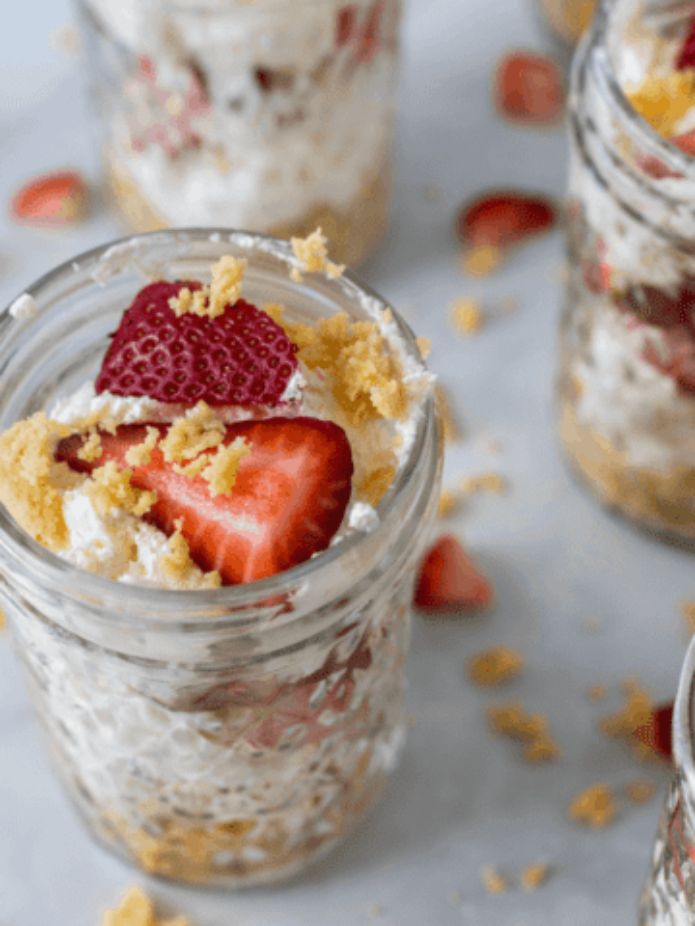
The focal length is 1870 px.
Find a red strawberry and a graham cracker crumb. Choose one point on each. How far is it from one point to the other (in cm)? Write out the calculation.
Red strawberry: pixel (257, 502), depth ≈ 29.4 cm
Graham cracker crumb: pixel (213, 292), depth ≈ 30.3 cm
Offset in the image plane ≈ 3.5 cm
Depth offset = 30.3 − 29.4 = 0.9 cm
Straight-line distance = √(offset in the image plane² + depth offset²) = √(3.5² + 0.9²) = 3.6 cm
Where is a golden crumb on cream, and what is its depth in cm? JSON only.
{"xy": [313, 255], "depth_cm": 30.8}
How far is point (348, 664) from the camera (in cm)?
31.4
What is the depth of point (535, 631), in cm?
40.4
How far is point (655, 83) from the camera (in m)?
0.360
